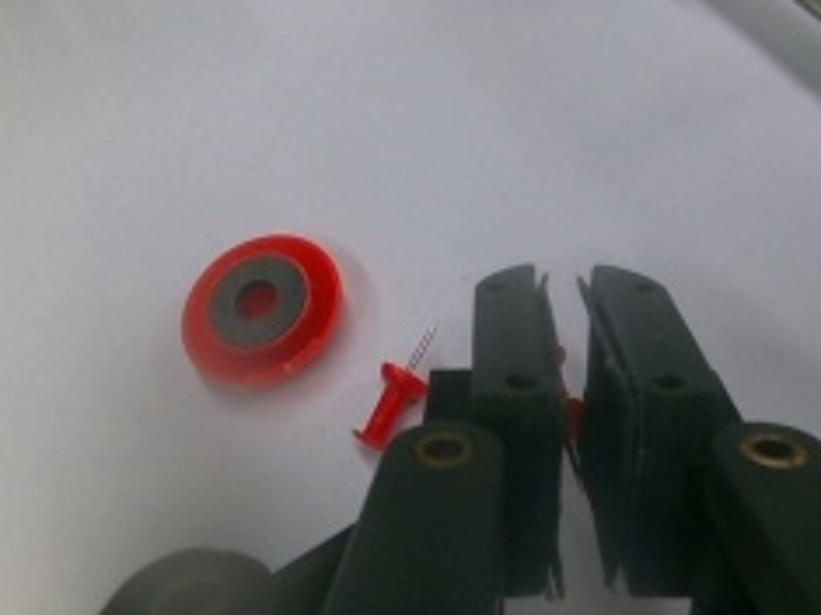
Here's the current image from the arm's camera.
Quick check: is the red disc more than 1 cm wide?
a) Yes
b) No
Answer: a)
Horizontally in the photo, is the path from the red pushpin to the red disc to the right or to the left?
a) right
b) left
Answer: b)
